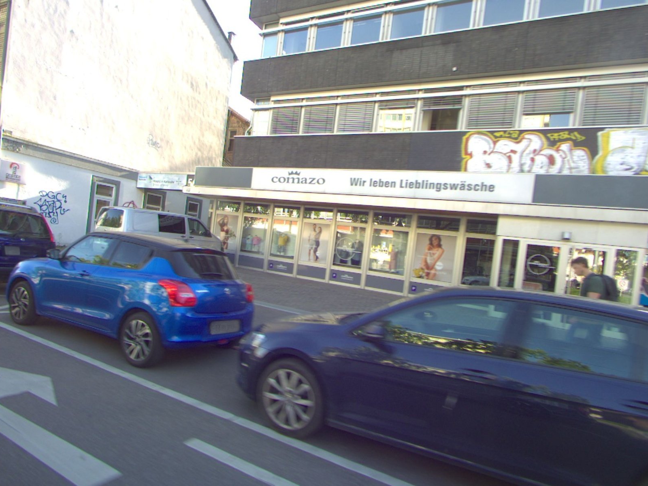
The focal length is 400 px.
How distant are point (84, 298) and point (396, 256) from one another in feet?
35.7

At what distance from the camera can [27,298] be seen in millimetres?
5410

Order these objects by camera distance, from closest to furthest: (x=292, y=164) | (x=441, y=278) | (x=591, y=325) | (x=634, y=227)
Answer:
(x=591, y=325) → (x=634, y=227) → (x=441, y=278) → (x=292, y=164)

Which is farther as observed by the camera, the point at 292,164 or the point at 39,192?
the point at 39,192

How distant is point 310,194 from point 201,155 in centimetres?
1143

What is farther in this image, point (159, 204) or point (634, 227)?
point (159, 204)

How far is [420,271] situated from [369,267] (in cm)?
188

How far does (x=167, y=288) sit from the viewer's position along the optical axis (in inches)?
172

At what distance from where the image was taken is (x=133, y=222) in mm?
12389

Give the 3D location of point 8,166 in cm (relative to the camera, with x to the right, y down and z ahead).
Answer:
(-1203, -281, 1484)

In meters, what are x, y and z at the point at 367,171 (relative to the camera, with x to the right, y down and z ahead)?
(1.41, -2.20, 13.05)

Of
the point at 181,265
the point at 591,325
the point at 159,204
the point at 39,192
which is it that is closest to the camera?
the point at 591,325

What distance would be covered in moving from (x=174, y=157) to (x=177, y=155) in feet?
0.82

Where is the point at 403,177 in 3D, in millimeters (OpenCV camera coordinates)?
(2432, -1941, 12528)

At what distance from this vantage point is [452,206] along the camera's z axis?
38.0 feet

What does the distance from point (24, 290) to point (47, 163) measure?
1356 centimetres

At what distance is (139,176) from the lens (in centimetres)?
1997

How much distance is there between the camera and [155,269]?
4.68m

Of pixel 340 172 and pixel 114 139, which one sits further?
pixel 114 139

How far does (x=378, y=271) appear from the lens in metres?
14.6

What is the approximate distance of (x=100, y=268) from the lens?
16.4 ft

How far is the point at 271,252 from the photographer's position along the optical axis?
16.7m

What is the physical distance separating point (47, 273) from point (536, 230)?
10.9 m
